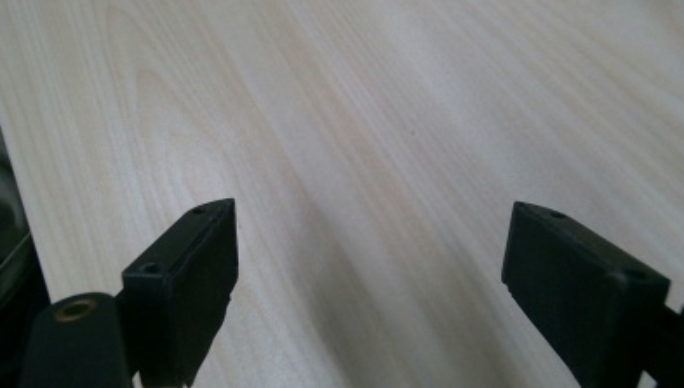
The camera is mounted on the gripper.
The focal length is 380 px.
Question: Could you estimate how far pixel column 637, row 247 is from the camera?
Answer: roughly 11.8 cm

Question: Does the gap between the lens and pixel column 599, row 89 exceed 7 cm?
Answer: yes

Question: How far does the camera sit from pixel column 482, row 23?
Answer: roughly 14.6 cm

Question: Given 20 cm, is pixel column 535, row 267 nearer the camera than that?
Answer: yes

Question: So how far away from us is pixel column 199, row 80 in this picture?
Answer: roughly 15.8 cm

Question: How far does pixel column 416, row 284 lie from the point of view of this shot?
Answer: roughly 12.6 cm

